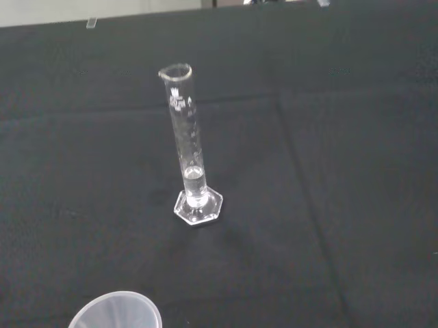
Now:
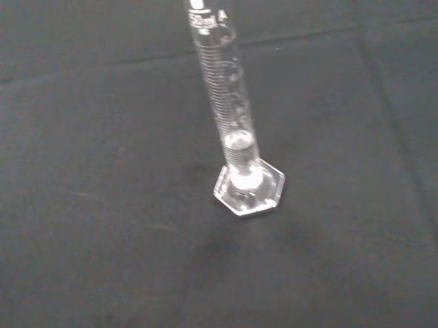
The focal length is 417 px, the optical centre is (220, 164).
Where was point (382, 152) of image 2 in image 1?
[287, 183]
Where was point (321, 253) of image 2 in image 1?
[247, 248]
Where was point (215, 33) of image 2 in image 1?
[184, 109]
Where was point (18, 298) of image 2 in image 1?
[28, 287]
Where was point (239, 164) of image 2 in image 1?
[193, 189]
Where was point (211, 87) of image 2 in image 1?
[178, 140]
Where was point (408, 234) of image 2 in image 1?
[300, 235]
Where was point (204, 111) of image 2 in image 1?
[163, 150]
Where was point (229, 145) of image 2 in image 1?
[187, 176]
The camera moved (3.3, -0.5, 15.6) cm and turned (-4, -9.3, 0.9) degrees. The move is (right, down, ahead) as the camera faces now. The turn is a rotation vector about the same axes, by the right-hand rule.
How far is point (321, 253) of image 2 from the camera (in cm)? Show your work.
Match in image 1: (247, 248)
Lens distortion: small
With the camera's turn undone = (247, 248) rotated by (4, 9.3, -0.9) degrees = (317, 219)
Shift in y = 219 - 253 = -34 px
Pixels from centre = 219 - 164 = 55 px
Depth = (focal length * move down - pixels from centre * move ahead) / shift = (417 * (-0.5) - 55 * 15.6) / (-34) = (-208.5 - 858) / (-34) = -1066.5 / (-34) = 31.4 cm
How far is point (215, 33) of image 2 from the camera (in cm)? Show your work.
Match in image 1: (184, 109)
Lens distortion: small
With the camera's turn undone = (184, 109) rotated by (4, 9.3, -0.9) degrees = (251, 79)
Shift in y = 79 - 33 = 46 px
Pixels from centre = 79 - 164 = -85 px
Depth = (focal length * move down - pixels from centre * move ahead) / shift = (417 * (-0.5) - (-85) * 15.6) / 46 = (-208.5 - (-1326)) / 46 = 1117.5 / 46 = 24.3 cm
